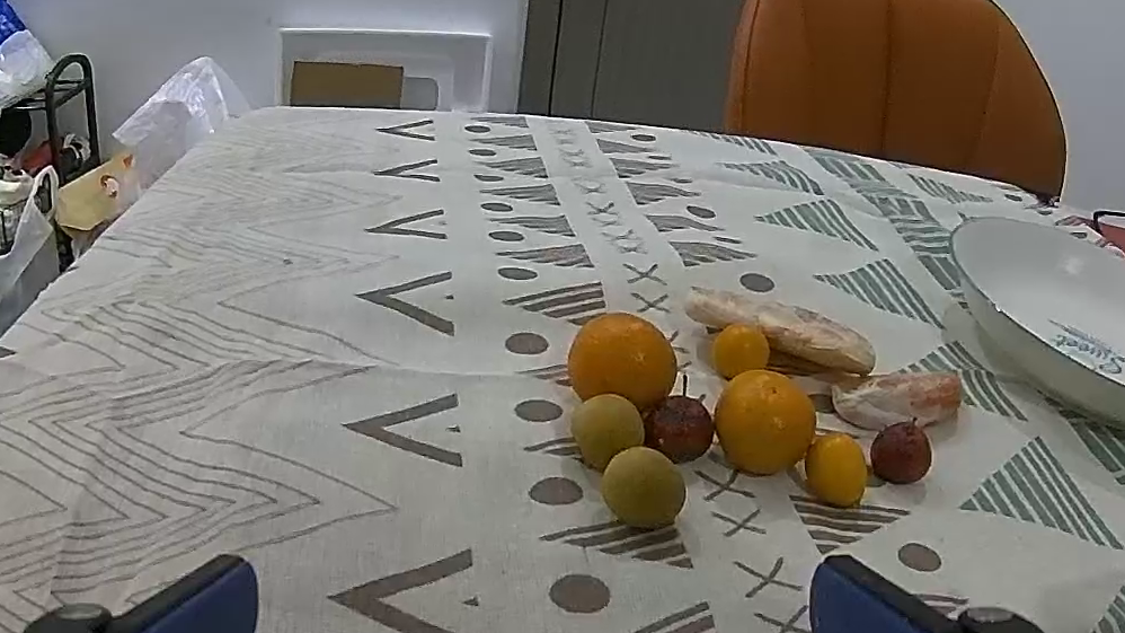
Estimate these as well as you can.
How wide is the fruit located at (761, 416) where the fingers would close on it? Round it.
approximately 0.04 m

